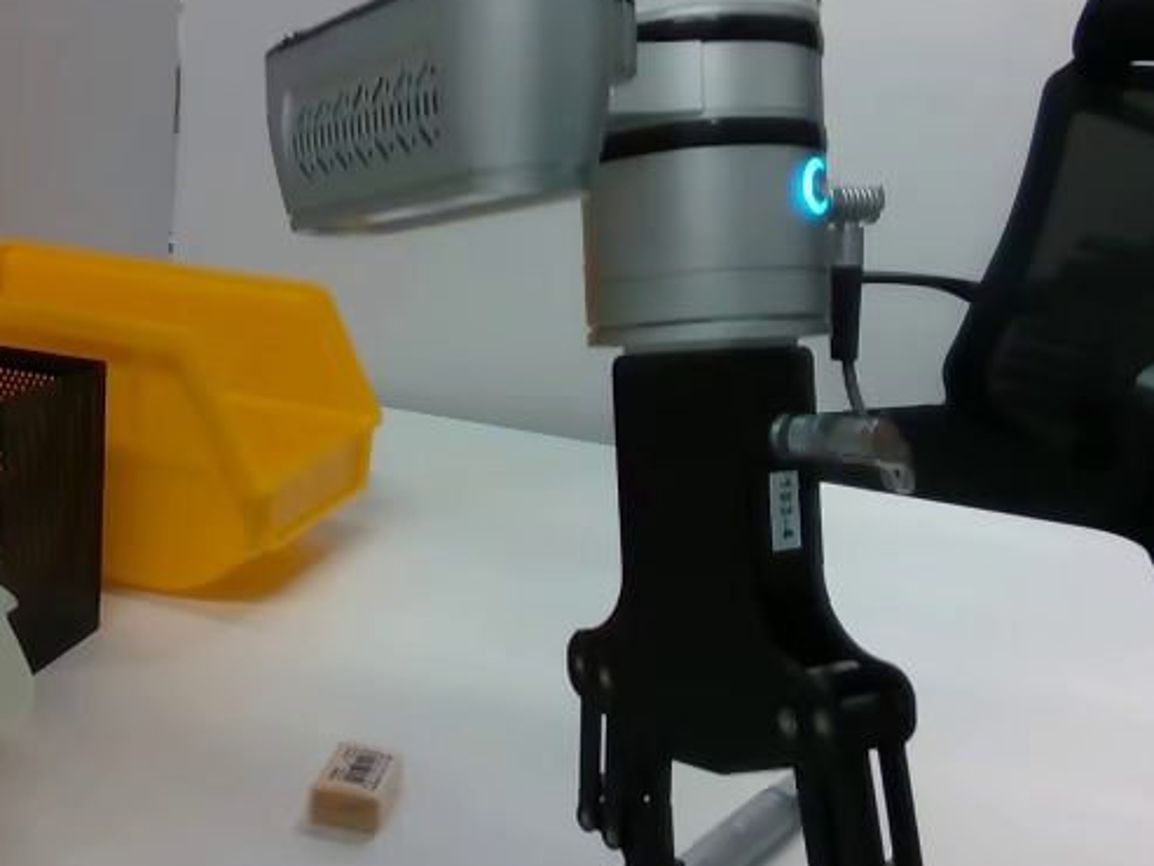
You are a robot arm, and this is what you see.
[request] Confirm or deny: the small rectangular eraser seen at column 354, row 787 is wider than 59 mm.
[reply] Nope
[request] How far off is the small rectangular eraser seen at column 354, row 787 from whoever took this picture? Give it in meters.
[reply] 0.44 m.
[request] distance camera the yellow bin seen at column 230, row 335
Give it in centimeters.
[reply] Around 69 cm.
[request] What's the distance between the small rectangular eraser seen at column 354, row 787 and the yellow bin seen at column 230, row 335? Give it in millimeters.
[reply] approx 305 mm
